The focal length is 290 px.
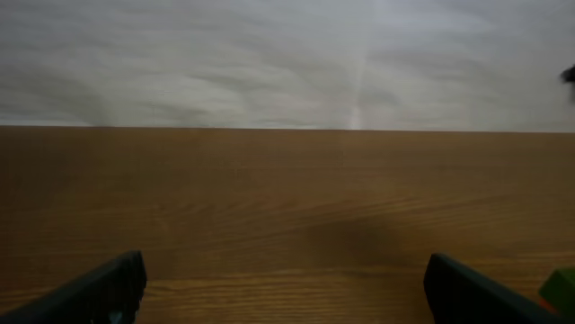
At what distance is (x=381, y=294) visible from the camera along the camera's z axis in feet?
0.975

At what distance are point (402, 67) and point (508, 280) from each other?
455 millimetres

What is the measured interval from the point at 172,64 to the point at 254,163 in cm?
25.9

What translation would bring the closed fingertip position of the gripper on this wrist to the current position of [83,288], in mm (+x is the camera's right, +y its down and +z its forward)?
(-50, -4, -24)

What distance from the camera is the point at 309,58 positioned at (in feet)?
1.951

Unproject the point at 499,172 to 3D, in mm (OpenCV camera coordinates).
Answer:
(417, 19, 552)

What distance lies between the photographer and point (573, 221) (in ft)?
1.409

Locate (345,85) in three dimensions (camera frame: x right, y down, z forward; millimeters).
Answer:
(140, -167, 633)

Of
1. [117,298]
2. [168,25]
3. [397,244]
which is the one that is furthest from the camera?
[168,25]

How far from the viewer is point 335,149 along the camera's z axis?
0.589 m

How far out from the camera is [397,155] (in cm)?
58.4

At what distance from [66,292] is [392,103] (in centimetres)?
69.2

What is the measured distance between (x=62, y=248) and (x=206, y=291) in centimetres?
17.6

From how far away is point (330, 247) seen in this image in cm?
35.1

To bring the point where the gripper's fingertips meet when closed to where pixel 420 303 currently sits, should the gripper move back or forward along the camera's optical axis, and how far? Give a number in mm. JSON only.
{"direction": "forward", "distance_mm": 194}

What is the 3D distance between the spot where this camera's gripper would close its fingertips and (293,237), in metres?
0.272

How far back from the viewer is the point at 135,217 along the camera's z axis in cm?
37.5

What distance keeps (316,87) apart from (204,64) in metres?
0.237

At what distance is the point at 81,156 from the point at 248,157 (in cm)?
28.7

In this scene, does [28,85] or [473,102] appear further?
[473,102]

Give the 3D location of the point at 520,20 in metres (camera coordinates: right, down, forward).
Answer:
(0.505, -0.300, 0.609)

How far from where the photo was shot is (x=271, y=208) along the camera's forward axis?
40.9 cm

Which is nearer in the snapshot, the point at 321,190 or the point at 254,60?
the point at 321,190

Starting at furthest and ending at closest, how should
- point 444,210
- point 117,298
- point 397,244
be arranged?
point 444,210 > point 397,244 > point 117,298

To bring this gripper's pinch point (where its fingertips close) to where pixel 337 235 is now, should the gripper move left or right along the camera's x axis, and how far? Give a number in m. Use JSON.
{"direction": "right", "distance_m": 0.071}

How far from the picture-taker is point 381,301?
0.291m

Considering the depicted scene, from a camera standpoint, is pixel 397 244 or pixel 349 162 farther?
pixel 349 162
